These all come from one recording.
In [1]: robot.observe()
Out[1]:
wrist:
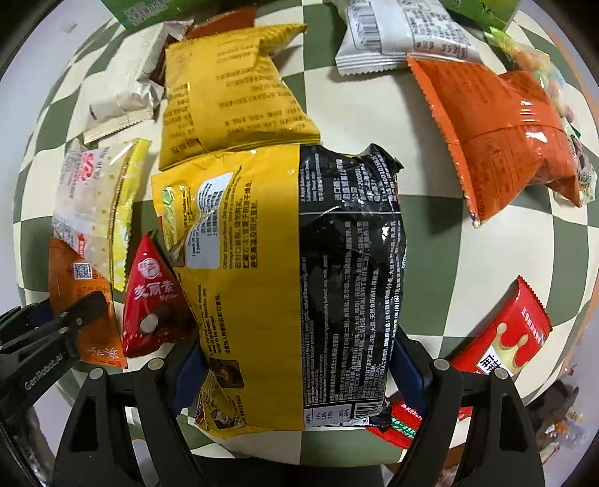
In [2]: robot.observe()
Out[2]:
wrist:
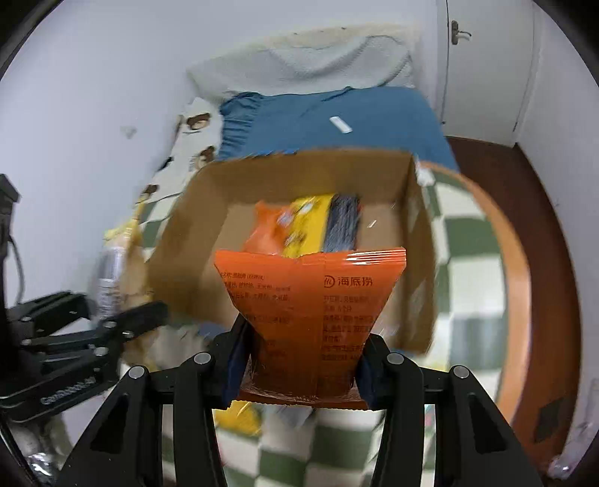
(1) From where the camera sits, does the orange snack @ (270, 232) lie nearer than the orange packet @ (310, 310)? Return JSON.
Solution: {"answer": false}
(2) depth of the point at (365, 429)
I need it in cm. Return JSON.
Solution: {"answer_cm": 21.5}
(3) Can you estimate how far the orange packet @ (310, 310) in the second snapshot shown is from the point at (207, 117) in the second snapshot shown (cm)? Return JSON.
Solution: {"answer_cm": 147.9}
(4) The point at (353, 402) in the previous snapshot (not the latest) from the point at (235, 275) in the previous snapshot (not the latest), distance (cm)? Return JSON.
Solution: {"answer_cm": 7.1}
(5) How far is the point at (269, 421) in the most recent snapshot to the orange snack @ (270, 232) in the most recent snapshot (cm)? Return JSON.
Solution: {"answer_cm": 27.6}
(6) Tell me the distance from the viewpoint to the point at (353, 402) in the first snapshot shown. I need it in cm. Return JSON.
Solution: {"answer_cm": 8.1}
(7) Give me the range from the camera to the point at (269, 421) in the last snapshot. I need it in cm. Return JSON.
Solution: {"answer_cm": 25.5}
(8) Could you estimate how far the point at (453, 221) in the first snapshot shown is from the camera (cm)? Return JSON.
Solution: {"answer_cm": 8.8}
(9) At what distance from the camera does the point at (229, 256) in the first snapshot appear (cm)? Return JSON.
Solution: {"answer_cm": 7.0}
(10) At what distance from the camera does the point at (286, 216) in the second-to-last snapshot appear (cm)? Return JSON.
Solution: {"answer_cm": 6.7}
